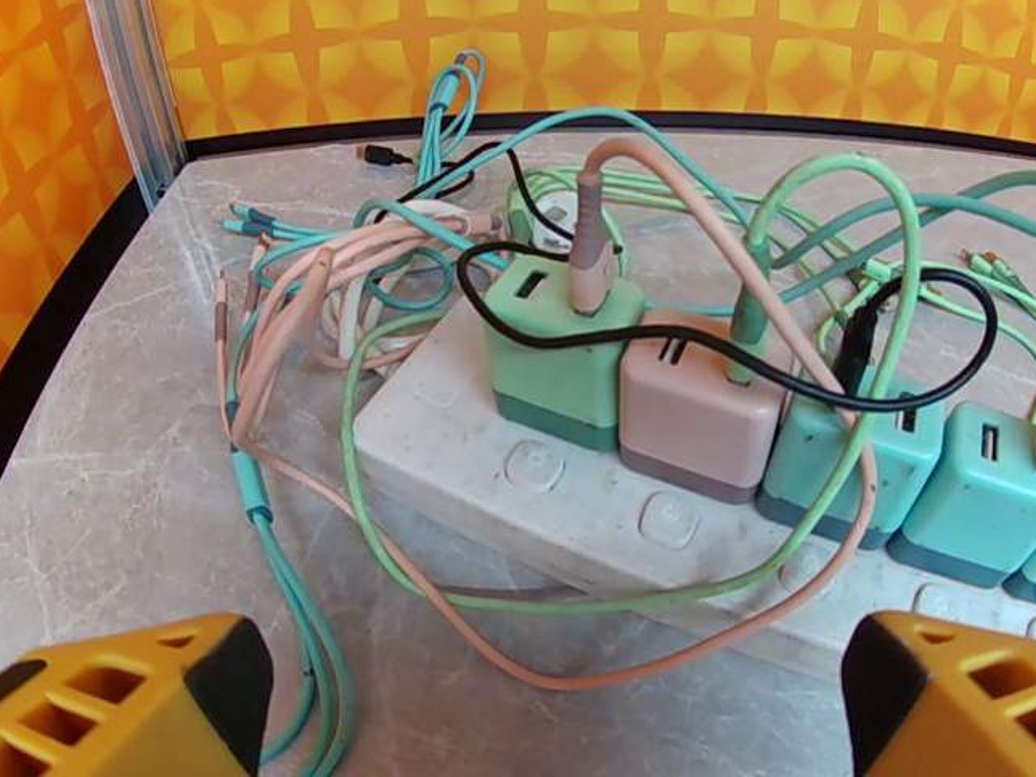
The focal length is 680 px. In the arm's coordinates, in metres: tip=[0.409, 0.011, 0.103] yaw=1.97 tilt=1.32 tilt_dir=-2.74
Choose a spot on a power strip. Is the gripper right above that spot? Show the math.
Power strip: pixel (572, 490)
Going straight down, the gripper lands at: (562, 757)
Error right in the image ≈ 0.004 m
Error up in the image ≈ 0.070 m
Image right, in the arm's axes = (cos(yaw), sin(yaw)) = (cos(1.97), sin(1.97)) = (-0.389, 0.921)
Image up, in the arm's axes = (-sin(yaw), cos(yaw)) = (-0.921, -0.389)
Move = error right × image right + error up × image up = 0.004 × (-0.389, 0.921) + 0.070 × (-0.921, -0.389) = (-0.066, -0.024) m
New position = tip + move = (0.409, 0.011) + (-0.066, -0.024) = (0.343, -0.013) m
Distance to move = √((-0.066)² + (-0.024)²) = 0.070 m
Lined up (within 0.02 m)? 0.070 ≥ 0.02, so no
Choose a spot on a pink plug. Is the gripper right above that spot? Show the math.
Pink plug: pixel (694, 410)
Going straight down, the gripper lands at: (562, 757)
Error right in the image ≈ 0.032 m
Error up in the image ≈ 0.066 m
Image right, in the arm's axes = (cos(yaw), sin(yaw)) = (cos(1.97), sin(1.97)) = (-0.389, 0.921)
Image up, in the arm's axes = (-sin(yaw), cos(yaw)) = (-0.921, -0.389)
Move = error right × image right + error up × image up = 0.032 × (-0.389, 0.921) + 0.066 × (-0.921, -0.389) = (-0.073, 0.004) m
New position = tip + move = (0.409, 0.011) + (-0.073, 0.004) = (0.336, 0.015) m
Distance to move = √((-0.073)² + 0.004²) = 0.073 m
Lined up (within 0.02 m)? 0.073 ≥ 0.02, so no
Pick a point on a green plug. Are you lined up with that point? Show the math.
Green plug: pixel (551, 355)
Going straight down, the gripper lands at: (562, 757)
Error right in the image ≈ -0.001 m
Error up in the image ≈ 0.086 m
Image right, in the arm's axes = (cos(yaw), sin(yaw)) = (cos(1.97), sin(1.97)) = (-0.389, 0.921)
Image up, in the arm's axes = (-sin(yaw), cos(yaw)) = (-0.921, -0.389)
Move = error right × image right + error up × image up = -0.001 × (-0.389, 0.921) + 0.086 × (-0.921, -0.389) = (-0.079, -0.034) m
New position = tip + move = (0.409, 0.011) + (-0.079, -0.034) = (0.330, -0.023) m
Distance to move = √((-0.079)² + (-0.034)²) = 0.086 m
Lined up (within 0.02 m)? 0.086 ≥ 0.02, so no
